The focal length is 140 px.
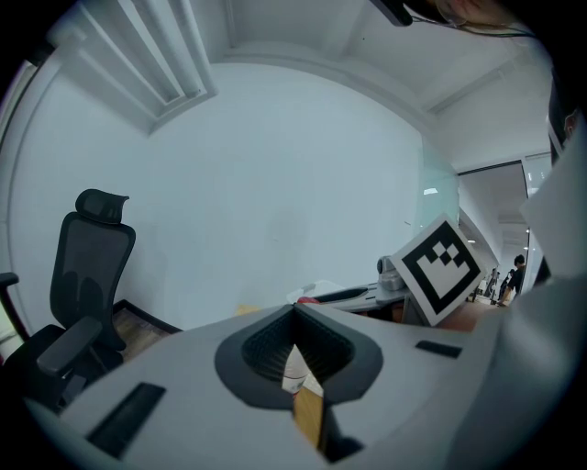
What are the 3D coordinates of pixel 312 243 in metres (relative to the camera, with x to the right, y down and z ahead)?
(0.130, 0.052, 0.906)

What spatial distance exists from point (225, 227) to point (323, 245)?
2.137 ft

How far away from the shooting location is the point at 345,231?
0.931 meters

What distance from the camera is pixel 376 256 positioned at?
98.2cm

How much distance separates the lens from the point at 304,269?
913mm

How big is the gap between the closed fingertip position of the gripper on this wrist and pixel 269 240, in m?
0.776

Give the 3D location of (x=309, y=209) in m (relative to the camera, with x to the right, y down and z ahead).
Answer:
(0.110, -0.170, 0.887)

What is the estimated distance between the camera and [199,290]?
32.83 inches

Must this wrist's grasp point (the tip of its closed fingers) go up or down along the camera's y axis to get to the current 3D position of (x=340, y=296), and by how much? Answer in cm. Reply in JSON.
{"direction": "down", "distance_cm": 3.3}

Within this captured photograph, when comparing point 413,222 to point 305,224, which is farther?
point 413,222

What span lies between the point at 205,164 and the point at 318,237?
90.3 centimetres

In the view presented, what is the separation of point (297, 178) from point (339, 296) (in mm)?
821

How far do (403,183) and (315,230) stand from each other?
2.998 ft

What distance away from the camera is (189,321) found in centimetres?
83.5

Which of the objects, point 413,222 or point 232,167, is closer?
point 232,167

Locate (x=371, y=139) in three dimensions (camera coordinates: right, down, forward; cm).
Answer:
(63.8, -79.0, 90.6)

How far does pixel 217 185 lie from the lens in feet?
2.631

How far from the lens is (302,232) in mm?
892

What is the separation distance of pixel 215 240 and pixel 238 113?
3.040 ft

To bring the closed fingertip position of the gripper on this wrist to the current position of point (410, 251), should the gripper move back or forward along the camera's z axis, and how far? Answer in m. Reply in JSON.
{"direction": "back", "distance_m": 0.023}

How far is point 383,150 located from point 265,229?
1.152 m

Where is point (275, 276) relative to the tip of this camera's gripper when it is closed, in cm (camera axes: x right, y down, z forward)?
(-12.1, 21.7, 78.2)

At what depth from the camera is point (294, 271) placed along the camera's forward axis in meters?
0.906

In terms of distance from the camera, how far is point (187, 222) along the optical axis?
79.2cm

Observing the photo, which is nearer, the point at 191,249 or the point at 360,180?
the point at 191,249
